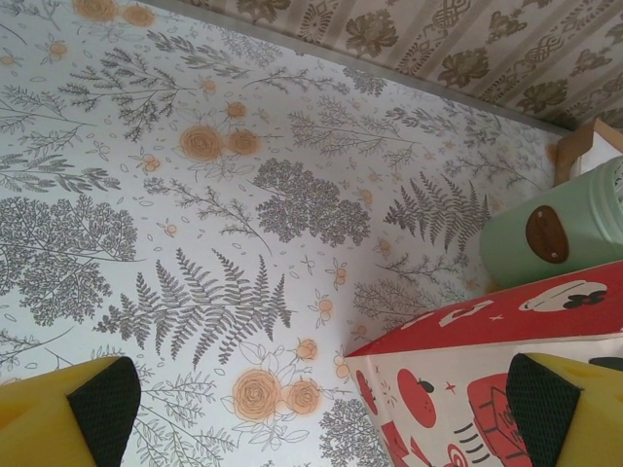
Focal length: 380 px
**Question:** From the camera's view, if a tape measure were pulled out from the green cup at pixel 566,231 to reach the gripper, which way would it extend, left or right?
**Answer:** Left.

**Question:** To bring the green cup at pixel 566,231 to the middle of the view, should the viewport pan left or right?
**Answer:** Right.

